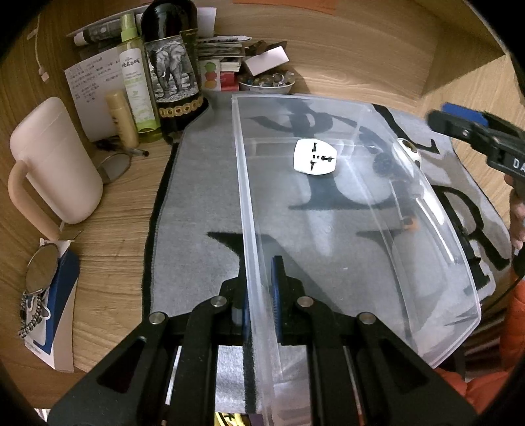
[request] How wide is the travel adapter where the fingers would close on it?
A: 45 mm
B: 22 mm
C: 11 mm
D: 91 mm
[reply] A
